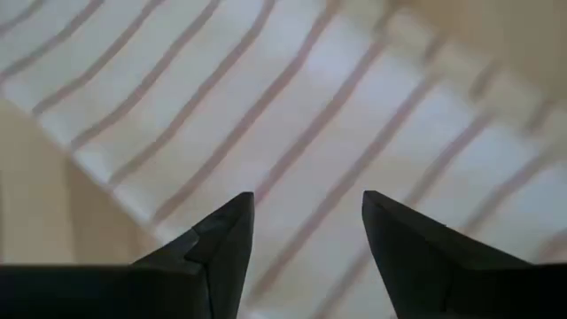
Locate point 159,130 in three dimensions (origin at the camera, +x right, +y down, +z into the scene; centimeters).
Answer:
(-7.5, -1.7, 17.3)

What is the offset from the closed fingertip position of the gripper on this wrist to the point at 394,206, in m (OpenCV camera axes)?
(0.025, -0.004, -0.019)

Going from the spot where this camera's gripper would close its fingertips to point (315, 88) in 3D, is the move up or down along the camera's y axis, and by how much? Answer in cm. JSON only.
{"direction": "up", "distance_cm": 6.0}

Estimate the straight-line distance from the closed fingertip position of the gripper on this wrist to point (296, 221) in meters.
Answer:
0.054

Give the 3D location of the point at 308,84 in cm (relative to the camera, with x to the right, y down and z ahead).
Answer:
(1.5, -4.4, 16.9)

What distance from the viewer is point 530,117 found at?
0.156 metres

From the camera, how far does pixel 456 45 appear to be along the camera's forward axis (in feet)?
0.539

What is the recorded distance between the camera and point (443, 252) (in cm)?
6.3

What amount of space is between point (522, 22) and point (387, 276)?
0.171 m

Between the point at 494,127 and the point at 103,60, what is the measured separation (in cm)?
23.7

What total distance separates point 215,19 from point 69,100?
0.346ft

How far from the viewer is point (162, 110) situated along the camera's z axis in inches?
6.86

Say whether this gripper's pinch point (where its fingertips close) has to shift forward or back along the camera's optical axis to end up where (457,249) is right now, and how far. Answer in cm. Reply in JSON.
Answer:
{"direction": "back", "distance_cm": 4.5}

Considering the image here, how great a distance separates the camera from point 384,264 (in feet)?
0.296

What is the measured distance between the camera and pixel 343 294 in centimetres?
15.4

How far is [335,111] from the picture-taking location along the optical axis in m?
0.166

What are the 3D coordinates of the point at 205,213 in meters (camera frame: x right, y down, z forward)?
(-0.044, 0.031, 0.165)

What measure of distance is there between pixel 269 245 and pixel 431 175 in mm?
97

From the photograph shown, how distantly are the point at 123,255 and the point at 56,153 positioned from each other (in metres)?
0.077

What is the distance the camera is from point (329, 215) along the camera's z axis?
15.9 cm

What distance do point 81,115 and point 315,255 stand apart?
16.6 cm

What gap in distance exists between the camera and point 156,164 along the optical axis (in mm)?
171
